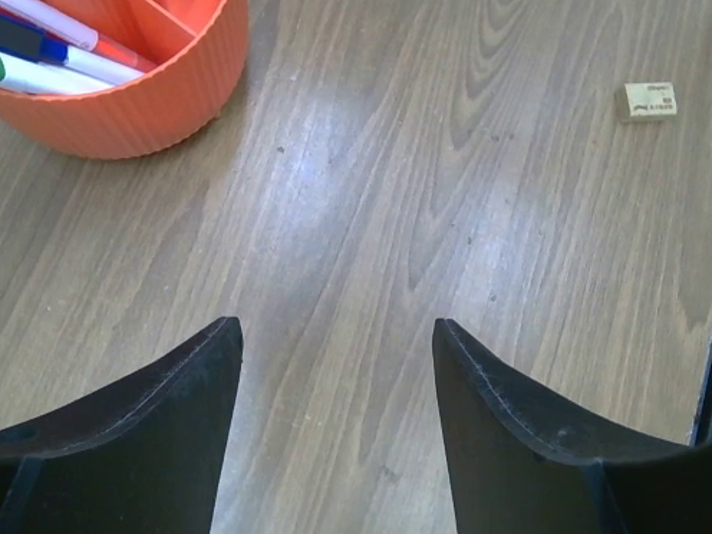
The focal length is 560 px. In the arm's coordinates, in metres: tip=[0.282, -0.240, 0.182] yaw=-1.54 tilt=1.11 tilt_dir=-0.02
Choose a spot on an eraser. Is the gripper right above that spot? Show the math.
Eraser: pixel (648, 102)
Spot straight below the gripper: (318, 363)
Offset right in the image ≈ 0.203 m
Offset up in the image ≈ 0.160 m
Image right, in the arm's axes = (cos(yaw), sin(yaw)) = (cos(-1.54), sin(-1.54)) = (0.031, -1.000)
Image up, in the arm's axes = (-sin(yaw), cos(yaw)) = (1.000, 0.031)
Move = offset right · image right + offset up · image up = 0.203 · (0.031, -1.000) + 0.160 · (1.000, 0.031) = (0.166, -0.198) m
New position = tip + move = (0.282, -0.240) + (0.166, -0.198) = (0.448, -0.438) m
Distance to move = √(0.166² + (-0.198)²) = 0.258 m
Lined up (within 0.02 m)? 0.258 ≥ 0.02, so no
